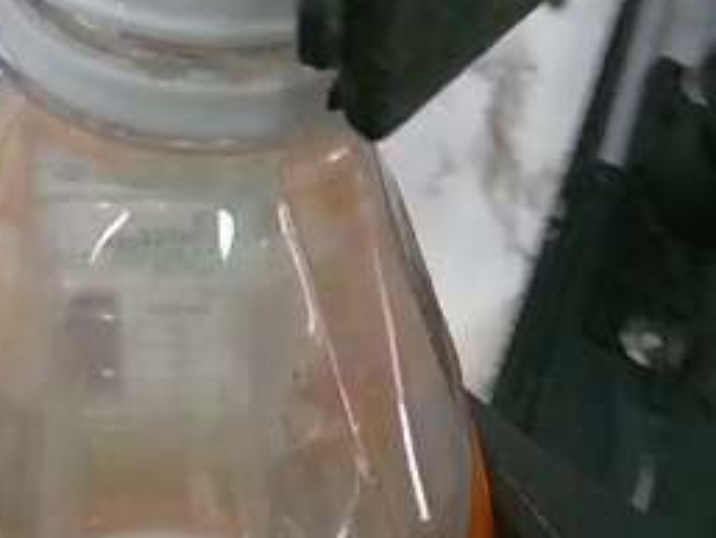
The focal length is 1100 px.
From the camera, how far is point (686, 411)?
0.561 m

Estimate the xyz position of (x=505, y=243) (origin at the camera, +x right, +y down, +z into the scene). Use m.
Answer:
(0.074, -0.013, 0.569)

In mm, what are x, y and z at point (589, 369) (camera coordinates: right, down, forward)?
(112, 49, 552)

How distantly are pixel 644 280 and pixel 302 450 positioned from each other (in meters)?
0.517

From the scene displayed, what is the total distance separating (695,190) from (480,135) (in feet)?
0.364

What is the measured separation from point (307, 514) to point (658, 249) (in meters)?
0.530

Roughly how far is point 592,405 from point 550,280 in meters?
0.067

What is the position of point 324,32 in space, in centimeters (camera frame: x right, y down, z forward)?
(-0.2, -1.3, 6.1)

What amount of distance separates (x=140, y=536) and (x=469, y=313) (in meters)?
0.463

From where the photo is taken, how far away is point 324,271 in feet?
0.288

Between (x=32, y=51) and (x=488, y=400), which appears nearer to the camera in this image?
(x=32, y=51)

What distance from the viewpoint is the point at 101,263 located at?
0.082 m

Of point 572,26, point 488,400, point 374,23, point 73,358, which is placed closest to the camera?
point 374,23

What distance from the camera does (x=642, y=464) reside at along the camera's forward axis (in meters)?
0.540

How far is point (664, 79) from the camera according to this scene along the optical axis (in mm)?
655

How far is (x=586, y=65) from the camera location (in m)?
0.646

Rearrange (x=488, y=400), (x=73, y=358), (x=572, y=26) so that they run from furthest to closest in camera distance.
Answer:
(x=572, y=26), (x=488, y=400), (x=73, y=358)

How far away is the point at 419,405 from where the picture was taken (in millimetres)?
96

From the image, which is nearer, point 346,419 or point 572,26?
point 346,419

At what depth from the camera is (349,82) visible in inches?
2.52

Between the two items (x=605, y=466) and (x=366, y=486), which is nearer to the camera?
(x=366, y=486)

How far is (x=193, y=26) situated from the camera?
6.8cm

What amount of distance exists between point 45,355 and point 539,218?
0.515 m
